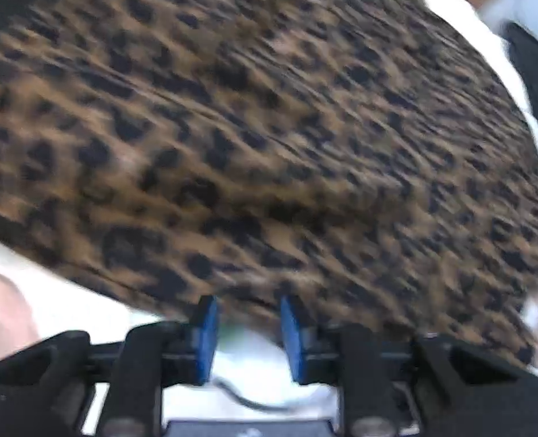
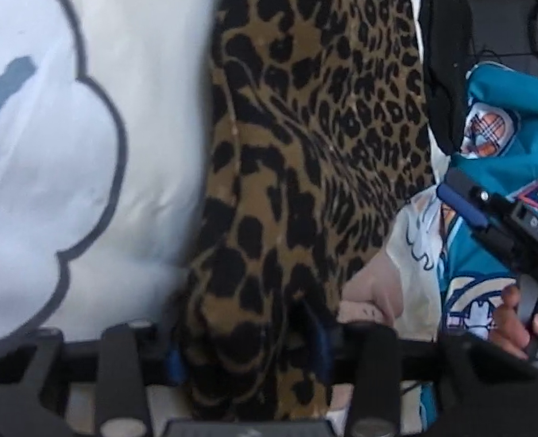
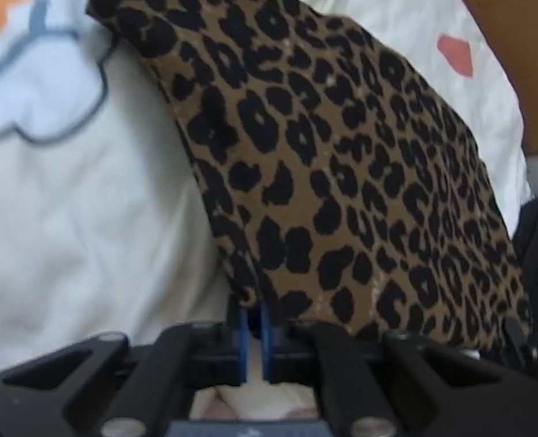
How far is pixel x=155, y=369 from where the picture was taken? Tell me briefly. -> The distance from the camera to pixel x=155, y=369 is 8 centimetres.
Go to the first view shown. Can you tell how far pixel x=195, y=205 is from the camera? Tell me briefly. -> The scene depth at pixel x=195, y=205 is 21 centimetres.
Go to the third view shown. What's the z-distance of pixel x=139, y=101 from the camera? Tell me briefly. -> Pixel x=139, y=101 is at a depth of 20 centimetres.
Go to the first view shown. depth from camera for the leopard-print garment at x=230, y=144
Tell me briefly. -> The leopard-print garment at x=230, y=144 sits 21 centimetres from the camera.
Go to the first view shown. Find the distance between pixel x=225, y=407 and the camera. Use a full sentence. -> Relative to the camera, pixel x=225, y=407 sits at a depth of 20 centimetres.
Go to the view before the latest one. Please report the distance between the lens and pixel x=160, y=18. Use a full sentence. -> Seen from the camera, pixel x=160, y=18 lies at a depth of 14 centimetres.
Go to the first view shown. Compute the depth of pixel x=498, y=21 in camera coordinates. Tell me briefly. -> Pixel x=498, y=21 sits 65 centimetres from the camera.
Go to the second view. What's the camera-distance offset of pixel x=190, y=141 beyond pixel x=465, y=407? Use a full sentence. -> Pixel x=190, y=141 sits deeper in the scene than pixel x=465, y=407, by 10 centimetres.
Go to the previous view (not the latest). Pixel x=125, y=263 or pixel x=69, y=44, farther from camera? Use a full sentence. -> Looking at pixel x=125, y=263 and pixel x=69, y=44, the one further back is pixel x=125, y=263.
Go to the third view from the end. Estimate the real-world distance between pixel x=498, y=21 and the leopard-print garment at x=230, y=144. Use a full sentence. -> Between pixel x=498, y=21 and the leopard-print garment at x=230, y=144, the distance is 71 centimetres.
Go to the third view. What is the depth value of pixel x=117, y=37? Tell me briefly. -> Pixel x=117, y=37 has a depth from the camera of 19 centimetres.
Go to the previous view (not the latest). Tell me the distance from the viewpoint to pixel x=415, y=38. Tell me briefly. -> Looking through the camera, pixel x=415, y=38 is about 37 centimetres away.
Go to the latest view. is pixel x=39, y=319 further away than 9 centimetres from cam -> Yes.
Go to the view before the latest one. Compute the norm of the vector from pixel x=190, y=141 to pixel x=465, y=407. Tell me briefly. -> Pixel x=190, y=141 and pixel x=465, y=407 are 13 centimetres apart.
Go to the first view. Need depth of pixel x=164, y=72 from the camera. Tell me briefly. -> In camera coordinates, pixel x=164, y=72 has a depth of 24 centimetres.
